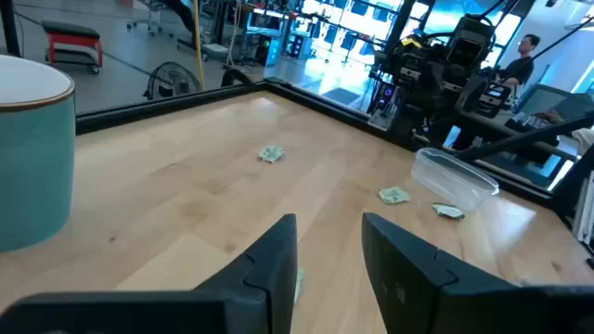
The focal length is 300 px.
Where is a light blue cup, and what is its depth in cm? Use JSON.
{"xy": [35, 86], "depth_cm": 19.8}
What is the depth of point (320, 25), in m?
3.956
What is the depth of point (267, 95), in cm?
77.7
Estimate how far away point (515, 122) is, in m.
1.003
